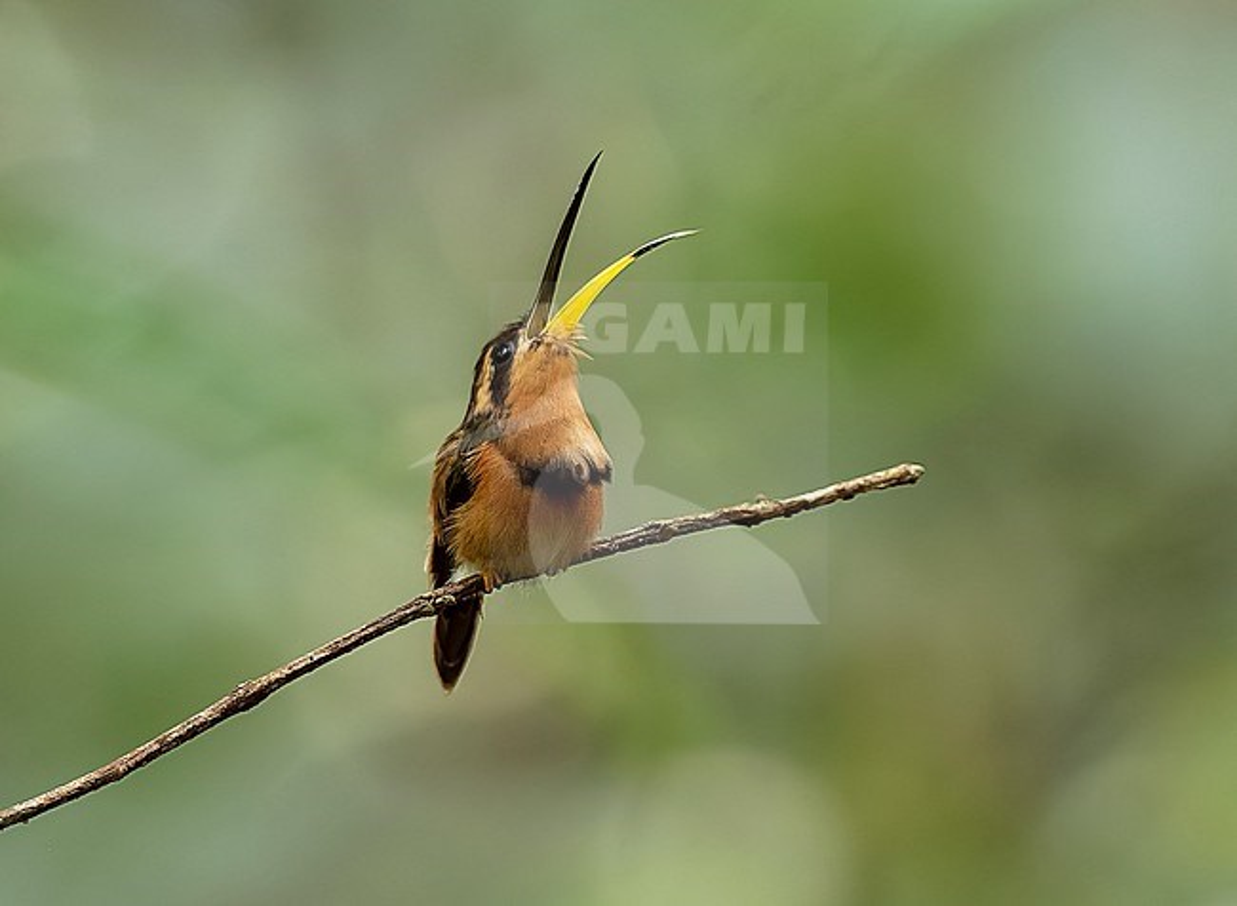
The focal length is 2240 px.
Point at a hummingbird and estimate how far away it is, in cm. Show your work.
Position in the image: (520, 452)
Opposite edges: (448, 691), (600, 155)
Apparent span = √((600 − 448)² + (691 − 155)²) = 557 px
Real span ≈ 8.2 cm
Depth = focal length × real span ÷ apparent span = 2240 × 8.2 ÷ 557 = 33.0 cm
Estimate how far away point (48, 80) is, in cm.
41.0
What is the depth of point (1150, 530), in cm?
37.7
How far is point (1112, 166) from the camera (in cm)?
38.3
